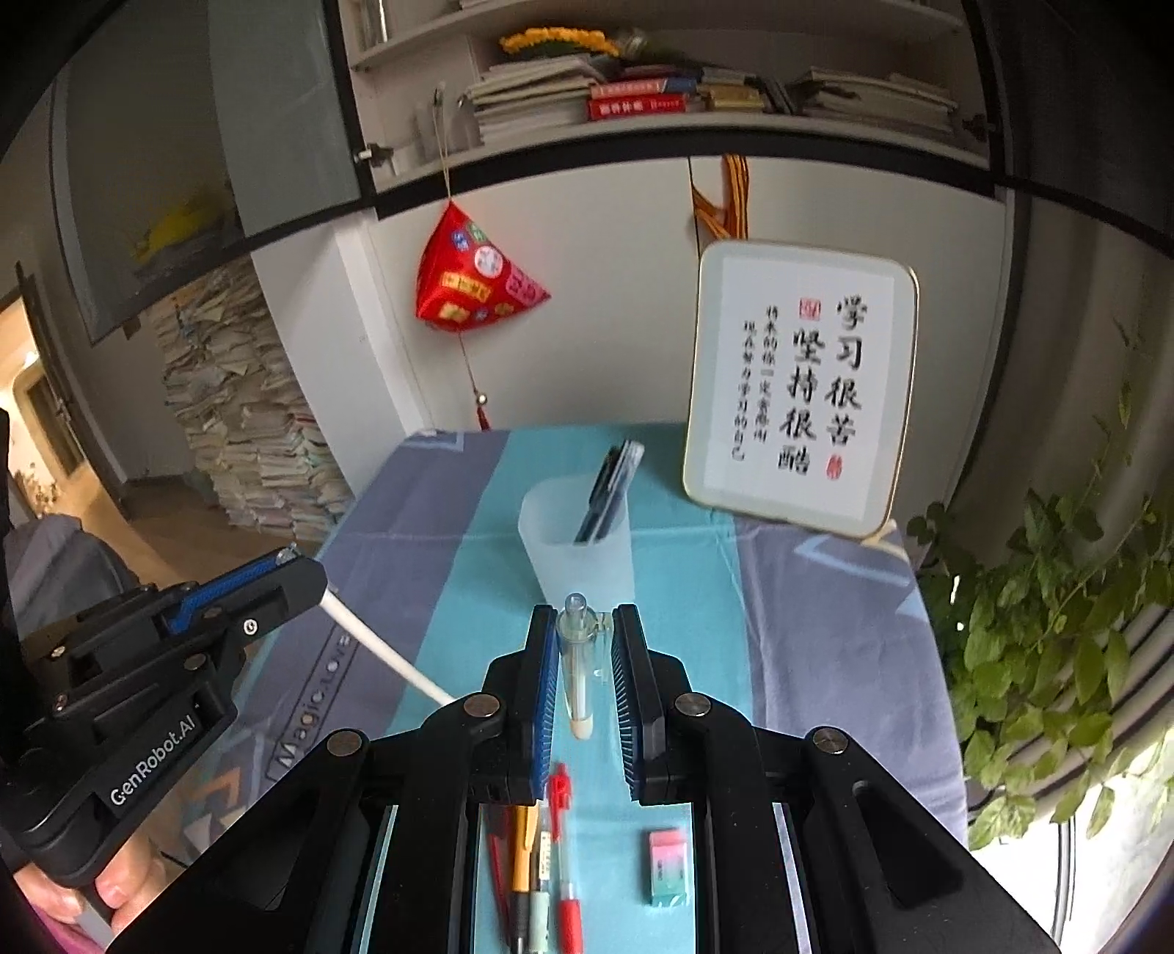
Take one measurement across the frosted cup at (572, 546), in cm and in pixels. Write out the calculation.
Real size ~ 6.4 cm
Endpoints: (527, 552), (630, 539)
Size in the image = sqrt((630 - 527)**2 + (552 - 539)**2) = 104 px
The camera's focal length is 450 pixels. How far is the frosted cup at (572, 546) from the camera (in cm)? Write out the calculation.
Distance from the camera = focal length * real size / size in the image = 450 * 6.4 / 104 = 27.7 cm
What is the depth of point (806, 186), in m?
0.443
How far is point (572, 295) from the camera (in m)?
0.625
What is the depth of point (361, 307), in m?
0.636
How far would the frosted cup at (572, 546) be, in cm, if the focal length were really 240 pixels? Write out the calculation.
Distance from the camera = focal length * real size / size in the image = 240 * 6.4 / 104 = 14.8 cm
